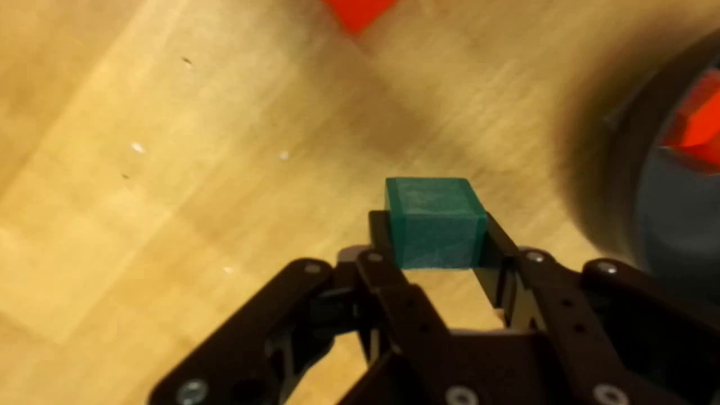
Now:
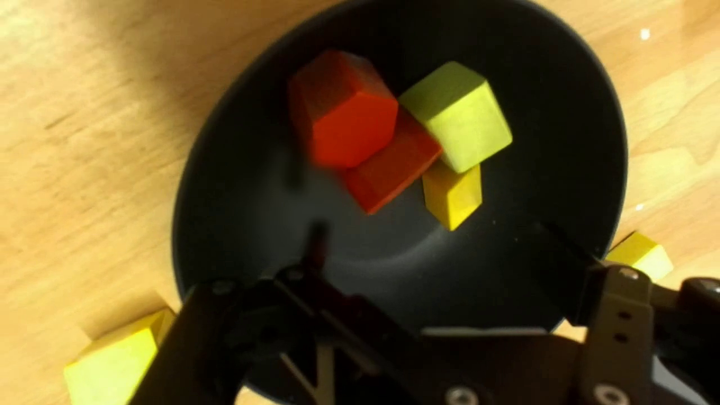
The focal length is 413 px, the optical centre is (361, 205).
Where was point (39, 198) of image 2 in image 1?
hidden
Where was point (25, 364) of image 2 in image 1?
hidden
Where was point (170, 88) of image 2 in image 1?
[544, 130]
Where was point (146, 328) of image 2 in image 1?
hidden
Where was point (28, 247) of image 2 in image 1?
hidden
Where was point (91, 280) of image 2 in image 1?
hidden
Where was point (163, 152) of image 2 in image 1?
[541, 175]
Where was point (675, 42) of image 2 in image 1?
out of view
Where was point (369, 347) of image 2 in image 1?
on the gripper
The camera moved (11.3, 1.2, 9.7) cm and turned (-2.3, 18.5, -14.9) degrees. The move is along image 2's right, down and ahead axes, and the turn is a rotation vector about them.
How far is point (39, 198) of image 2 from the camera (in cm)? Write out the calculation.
Match in image 1: hidden, so can't triangulate
Depth ~ 17.3 cm
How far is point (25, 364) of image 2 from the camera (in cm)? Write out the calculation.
Match in image 1: hidden, so can't triangulate
Depth ~ 20.3 cm
